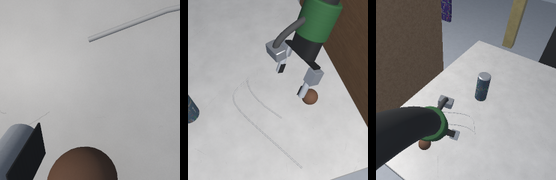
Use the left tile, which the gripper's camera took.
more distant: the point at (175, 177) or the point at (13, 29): the point at (13, 29)
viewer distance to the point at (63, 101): 7.5 inches
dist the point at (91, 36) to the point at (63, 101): 2.0 inches
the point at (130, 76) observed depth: 6.9 inches
